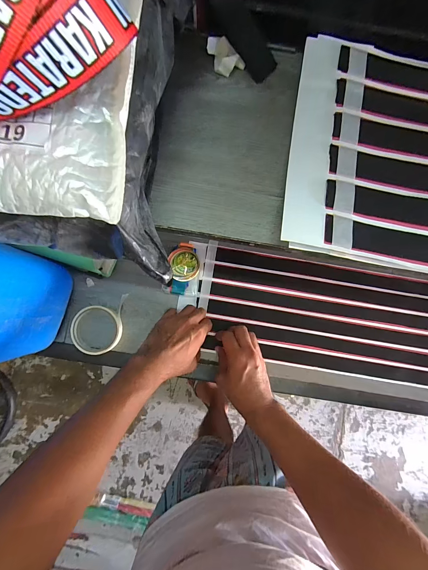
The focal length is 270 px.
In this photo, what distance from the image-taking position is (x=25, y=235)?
7.28 inches

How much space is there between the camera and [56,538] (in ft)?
0.782

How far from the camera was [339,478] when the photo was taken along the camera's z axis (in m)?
0.322

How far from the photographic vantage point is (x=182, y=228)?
0.252 m

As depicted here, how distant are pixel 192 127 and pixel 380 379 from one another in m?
0.561

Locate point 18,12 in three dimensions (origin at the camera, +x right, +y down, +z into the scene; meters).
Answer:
(-0.076, -0.105, 0.105)

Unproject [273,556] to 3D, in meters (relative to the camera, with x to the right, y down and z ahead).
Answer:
(0.066, 0.304, 0.302)

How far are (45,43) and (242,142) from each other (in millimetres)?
183

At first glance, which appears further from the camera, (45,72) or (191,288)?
(191,288)

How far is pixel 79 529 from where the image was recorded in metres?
1.180

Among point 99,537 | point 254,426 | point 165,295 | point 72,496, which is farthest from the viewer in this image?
point 99,537

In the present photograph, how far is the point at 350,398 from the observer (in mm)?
539

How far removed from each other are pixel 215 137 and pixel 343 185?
128mm

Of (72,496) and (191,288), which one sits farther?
(191,288)

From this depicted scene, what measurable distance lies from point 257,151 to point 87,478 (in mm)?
364

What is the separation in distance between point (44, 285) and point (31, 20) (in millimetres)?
372

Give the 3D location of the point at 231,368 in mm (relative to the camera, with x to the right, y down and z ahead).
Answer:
(29, 139, 449)

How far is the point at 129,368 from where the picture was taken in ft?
1.230

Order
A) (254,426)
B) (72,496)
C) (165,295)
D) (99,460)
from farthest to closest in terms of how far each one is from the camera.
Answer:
(165,295), (254,426), (99,460), (72,496)

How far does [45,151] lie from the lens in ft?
0.466

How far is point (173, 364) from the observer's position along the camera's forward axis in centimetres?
40.8

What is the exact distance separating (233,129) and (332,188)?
11.0 cm

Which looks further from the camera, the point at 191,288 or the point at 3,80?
the point at 191,288
